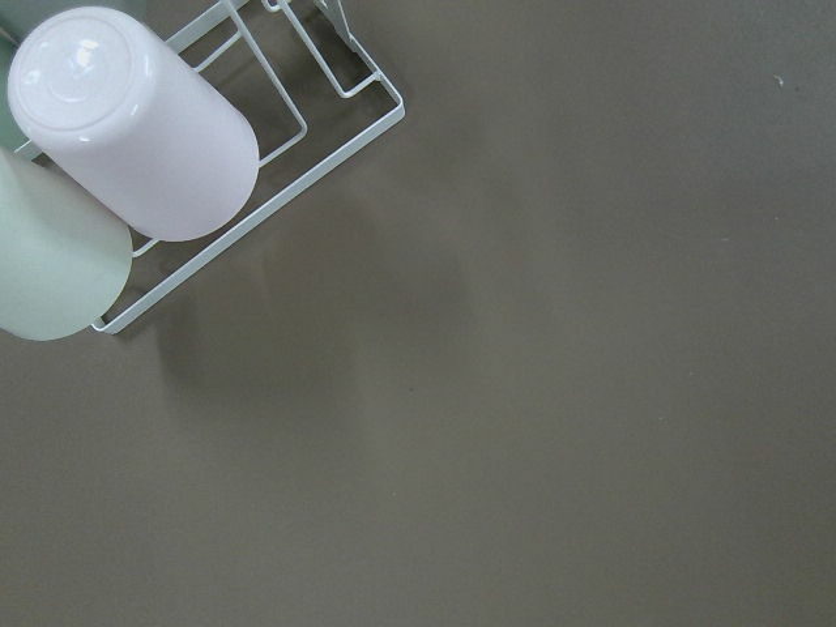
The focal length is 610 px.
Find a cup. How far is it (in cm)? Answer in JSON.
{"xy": [132, 123], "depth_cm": 21.3}
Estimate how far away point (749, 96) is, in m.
0.362
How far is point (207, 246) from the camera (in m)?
0.371
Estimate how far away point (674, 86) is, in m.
0.366
